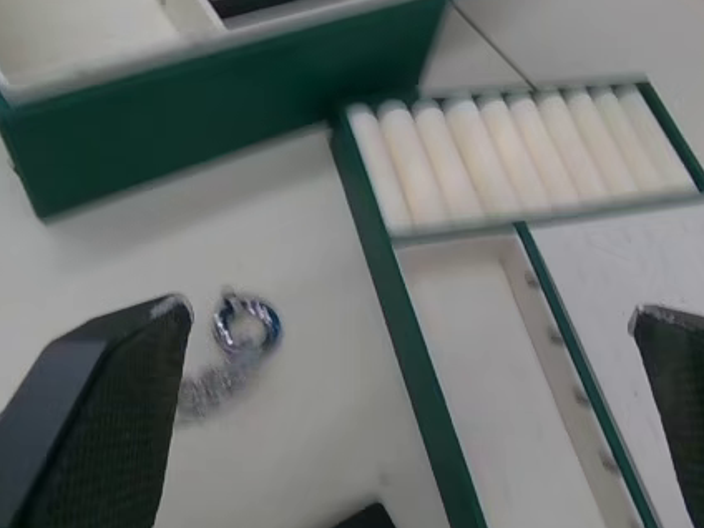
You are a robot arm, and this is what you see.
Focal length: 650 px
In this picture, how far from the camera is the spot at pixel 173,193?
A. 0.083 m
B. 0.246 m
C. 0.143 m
B
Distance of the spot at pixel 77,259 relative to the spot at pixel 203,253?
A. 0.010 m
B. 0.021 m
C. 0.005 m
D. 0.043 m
D
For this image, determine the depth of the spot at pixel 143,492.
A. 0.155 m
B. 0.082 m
B
